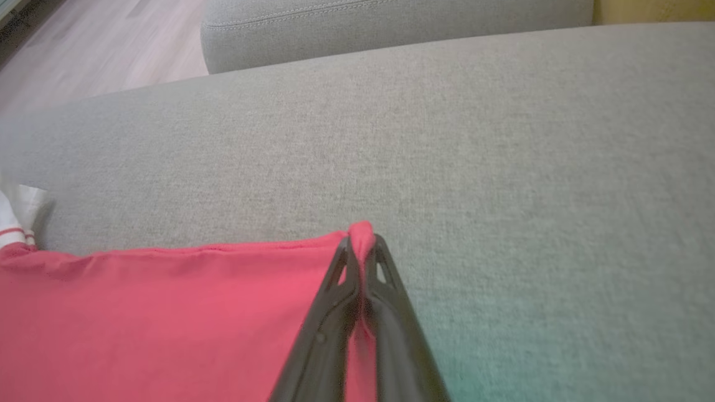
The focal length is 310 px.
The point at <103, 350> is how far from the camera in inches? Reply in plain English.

I'd estimate 6.0 in.

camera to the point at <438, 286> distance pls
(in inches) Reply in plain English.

The depth is 5.8 in.

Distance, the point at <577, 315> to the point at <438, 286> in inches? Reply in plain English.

Roughly 2.4 in.

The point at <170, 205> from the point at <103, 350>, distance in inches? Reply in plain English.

3.8 in

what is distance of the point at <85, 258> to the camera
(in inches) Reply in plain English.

Depth: 7.3 in.

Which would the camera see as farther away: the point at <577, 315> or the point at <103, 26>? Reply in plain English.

I think the point at <103, 26>.

